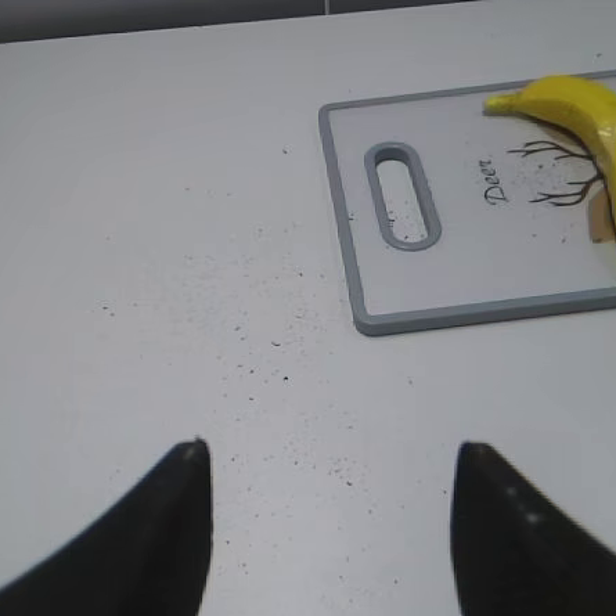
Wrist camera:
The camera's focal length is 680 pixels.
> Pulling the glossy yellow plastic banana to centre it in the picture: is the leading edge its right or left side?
left
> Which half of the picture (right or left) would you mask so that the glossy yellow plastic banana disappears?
right
